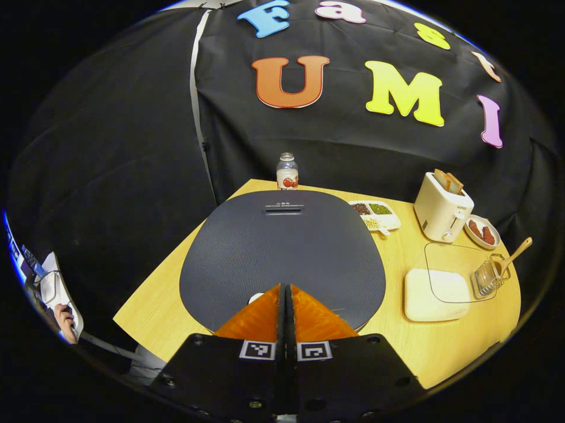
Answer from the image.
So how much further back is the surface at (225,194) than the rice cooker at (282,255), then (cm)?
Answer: 71.9
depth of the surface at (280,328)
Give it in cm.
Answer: 8.2
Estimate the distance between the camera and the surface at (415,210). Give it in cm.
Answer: 50.4
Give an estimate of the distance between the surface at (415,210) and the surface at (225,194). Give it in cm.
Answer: 81.3
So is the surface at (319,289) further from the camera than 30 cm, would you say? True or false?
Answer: false
